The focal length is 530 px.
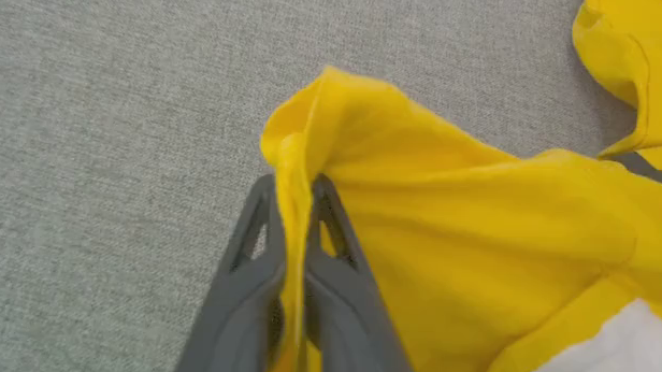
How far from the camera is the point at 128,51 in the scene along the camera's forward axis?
0.166 meters

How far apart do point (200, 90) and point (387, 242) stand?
82 millimetres

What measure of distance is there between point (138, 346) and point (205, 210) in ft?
0.126

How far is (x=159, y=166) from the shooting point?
0.502 feet

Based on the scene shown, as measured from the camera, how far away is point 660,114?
19.0 centimetres

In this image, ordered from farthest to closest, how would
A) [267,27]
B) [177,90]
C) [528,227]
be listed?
[267,27] > [177,90] > [528,227]

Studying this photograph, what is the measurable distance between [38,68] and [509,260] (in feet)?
0.475

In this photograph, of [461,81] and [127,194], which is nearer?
[127,194]

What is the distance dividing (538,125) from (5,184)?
7.03 inches

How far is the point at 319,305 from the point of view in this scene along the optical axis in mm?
76

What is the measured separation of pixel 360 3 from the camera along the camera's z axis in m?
0.206

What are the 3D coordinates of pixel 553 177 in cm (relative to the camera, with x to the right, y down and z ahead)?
(5.3, -0.2, 12.9)

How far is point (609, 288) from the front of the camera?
137mm

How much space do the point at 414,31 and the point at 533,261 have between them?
0.360ft

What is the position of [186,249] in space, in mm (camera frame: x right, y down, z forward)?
(-39, 17, 147)

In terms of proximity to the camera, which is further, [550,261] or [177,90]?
[177,90]

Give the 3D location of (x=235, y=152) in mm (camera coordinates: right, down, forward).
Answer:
(-29, -10, 162)

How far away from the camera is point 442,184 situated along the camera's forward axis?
4.75 inches

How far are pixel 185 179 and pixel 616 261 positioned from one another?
0.379 ft

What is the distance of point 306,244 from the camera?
0.276ft

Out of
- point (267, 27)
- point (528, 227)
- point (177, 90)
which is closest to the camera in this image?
point (528, 227)

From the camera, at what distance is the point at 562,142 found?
20.1 cm

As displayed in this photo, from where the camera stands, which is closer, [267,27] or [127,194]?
[127,194]
